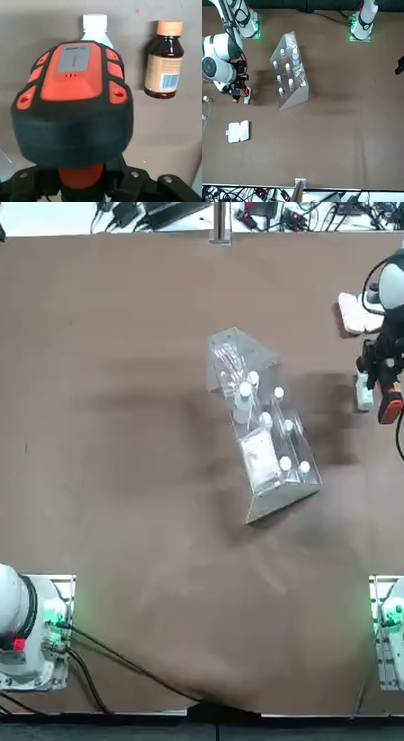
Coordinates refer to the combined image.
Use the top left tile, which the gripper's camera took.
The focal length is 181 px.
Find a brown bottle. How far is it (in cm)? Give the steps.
Position in the image: (163, 60)
Endpoints: (160, 98), (169, 20)
Apparent span = sqrt((169 - 160)^2 + (98 - 20)^2) = 79 px
Real span ≈ 9.7 cm
Depth = focal length * real span / apparent span = 181 * 9.7 / 79 = 22.2 cm
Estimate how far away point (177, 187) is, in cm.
8.9
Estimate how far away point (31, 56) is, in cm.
25.7
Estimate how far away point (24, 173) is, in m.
0.10
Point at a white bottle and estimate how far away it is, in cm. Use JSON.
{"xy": [95, 25], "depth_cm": 20.9}
